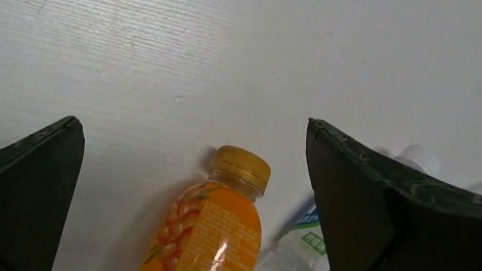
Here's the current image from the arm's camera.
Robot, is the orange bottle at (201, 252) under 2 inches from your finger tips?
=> No
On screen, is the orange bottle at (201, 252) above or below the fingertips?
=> Below
